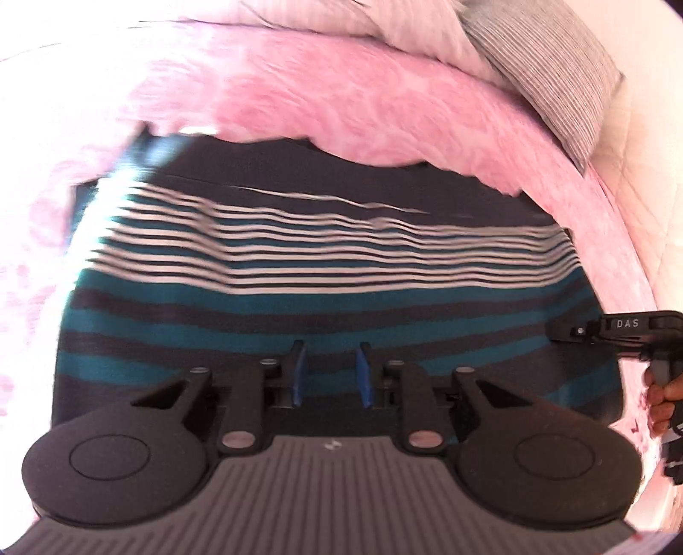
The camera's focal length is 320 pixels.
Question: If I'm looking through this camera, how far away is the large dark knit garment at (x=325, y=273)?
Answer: 205 mm

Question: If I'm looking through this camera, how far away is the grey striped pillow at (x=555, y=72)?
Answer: 423 mm

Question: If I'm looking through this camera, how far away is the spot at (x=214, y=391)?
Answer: 86 mm

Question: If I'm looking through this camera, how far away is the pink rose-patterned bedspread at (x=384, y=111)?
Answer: 343 mm

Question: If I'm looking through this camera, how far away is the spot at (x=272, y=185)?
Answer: 224 mm

